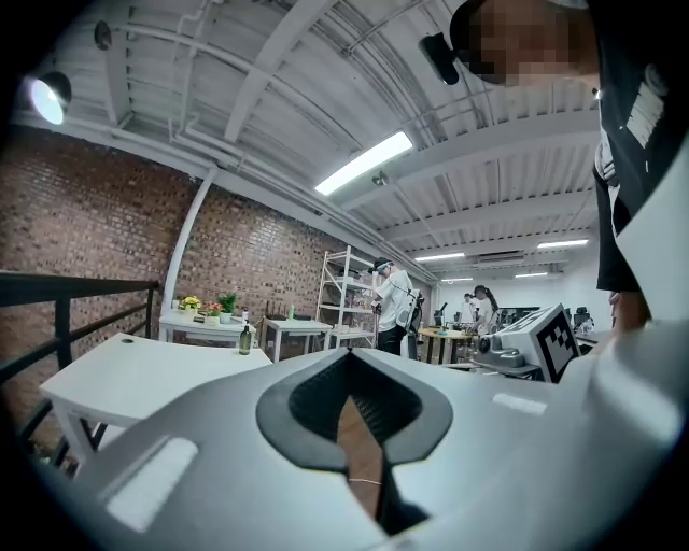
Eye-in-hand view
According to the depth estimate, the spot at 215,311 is 1.0 m from the camera.
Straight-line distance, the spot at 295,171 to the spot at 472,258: 5.1 m.
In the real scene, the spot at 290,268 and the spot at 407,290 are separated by 1.7 m, point to point.
